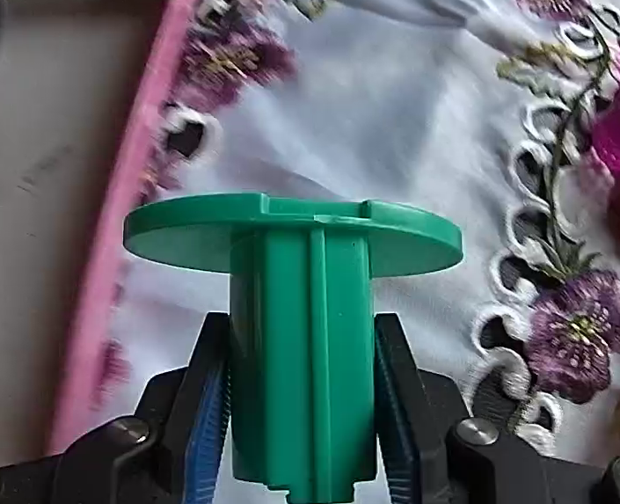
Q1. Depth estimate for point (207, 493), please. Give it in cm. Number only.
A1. 8.6

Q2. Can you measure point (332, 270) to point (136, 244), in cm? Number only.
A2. 4.3

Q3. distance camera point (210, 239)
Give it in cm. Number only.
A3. 11.0

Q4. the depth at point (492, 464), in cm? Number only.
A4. 7.4

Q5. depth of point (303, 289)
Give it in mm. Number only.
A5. 101

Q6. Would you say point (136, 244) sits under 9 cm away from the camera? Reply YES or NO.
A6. NO

